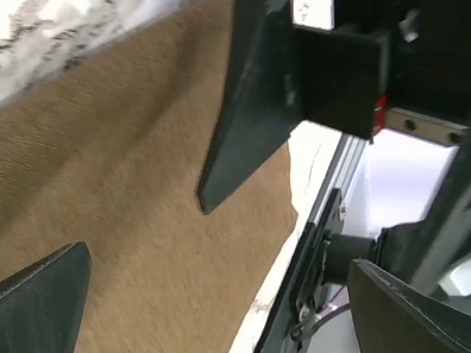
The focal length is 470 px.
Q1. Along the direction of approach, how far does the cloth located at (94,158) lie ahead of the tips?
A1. 6.7 cm

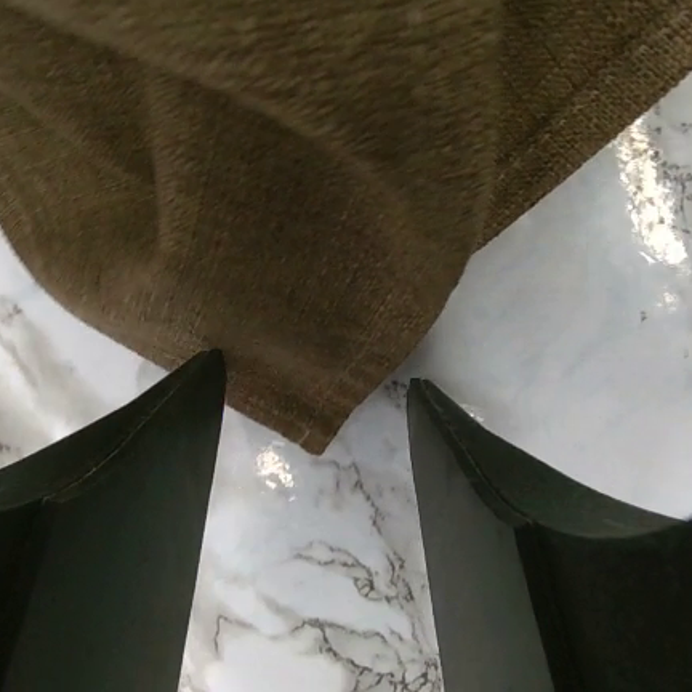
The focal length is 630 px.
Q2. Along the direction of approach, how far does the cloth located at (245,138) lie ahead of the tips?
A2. 1.6 cm

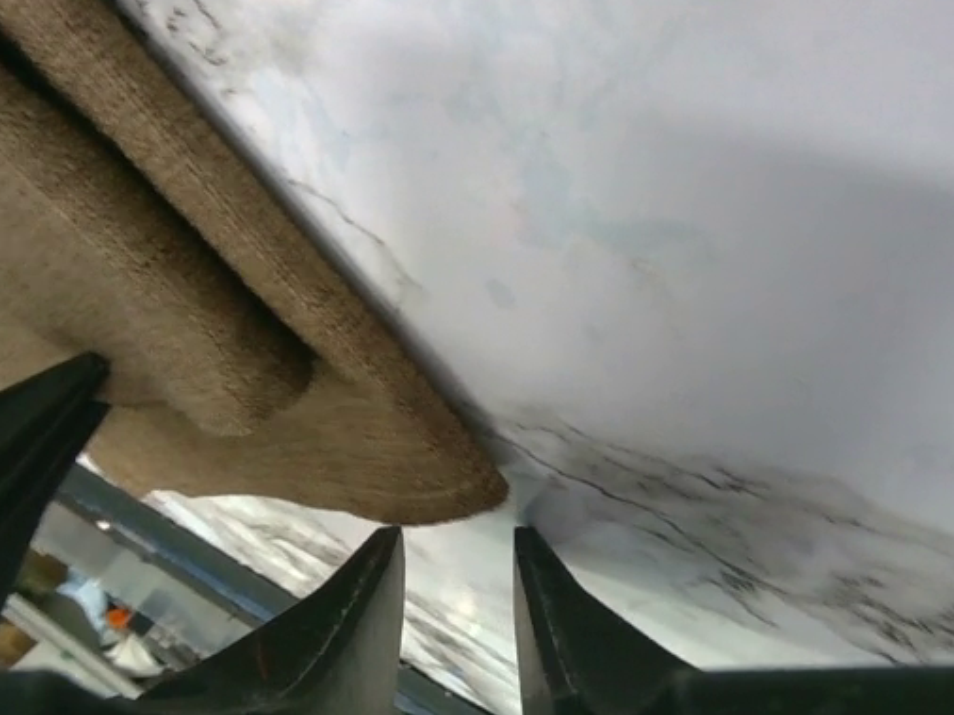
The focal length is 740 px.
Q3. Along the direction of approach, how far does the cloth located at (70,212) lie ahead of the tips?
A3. 1.4 cm

